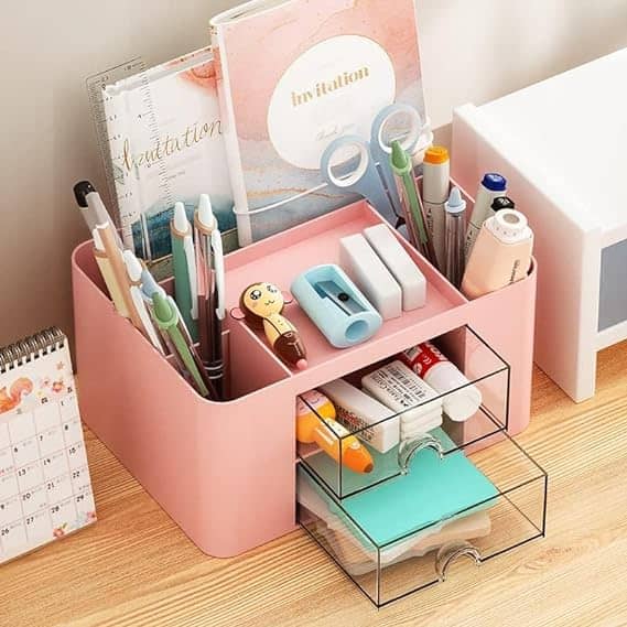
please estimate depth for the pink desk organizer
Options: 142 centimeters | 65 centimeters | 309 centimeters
142 centimeters

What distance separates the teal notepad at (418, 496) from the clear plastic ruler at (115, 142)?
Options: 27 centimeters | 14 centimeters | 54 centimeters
27 centimeters

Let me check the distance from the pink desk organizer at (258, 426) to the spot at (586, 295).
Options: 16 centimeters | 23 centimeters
23 centimeters

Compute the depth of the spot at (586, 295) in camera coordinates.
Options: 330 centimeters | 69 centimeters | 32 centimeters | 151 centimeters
151 centimeters

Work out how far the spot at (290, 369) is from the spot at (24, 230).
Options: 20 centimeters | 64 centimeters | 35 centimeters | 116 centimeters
20 centimeters

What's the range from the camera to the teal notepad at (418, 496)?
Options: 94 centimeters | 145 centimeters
145 centimeters

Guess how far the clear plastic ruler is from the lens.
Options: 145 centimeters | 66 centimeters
145 centimeters

